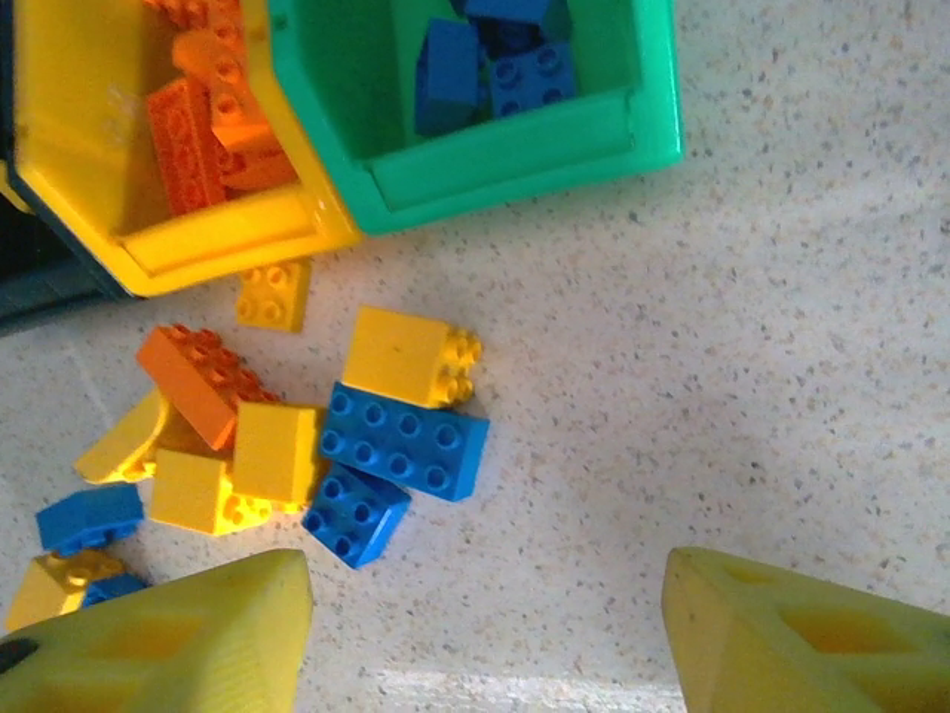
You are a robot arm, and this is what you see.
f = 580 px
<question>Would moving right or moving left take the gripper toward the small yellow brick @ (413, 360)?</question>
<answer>left</answer>
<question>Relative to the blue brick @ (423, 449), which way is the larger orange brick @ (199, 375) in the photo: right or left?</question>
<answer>left</answer>
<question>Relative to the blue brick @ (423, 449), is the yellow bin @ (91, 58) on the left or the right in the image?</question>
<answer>left</answer>
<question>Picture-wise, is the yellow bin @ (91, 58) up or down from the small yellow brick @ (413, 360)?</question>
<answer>up</answer>
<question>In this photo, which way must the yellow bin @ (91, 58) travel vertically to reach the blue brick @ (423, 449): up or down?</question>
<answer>down</answer>
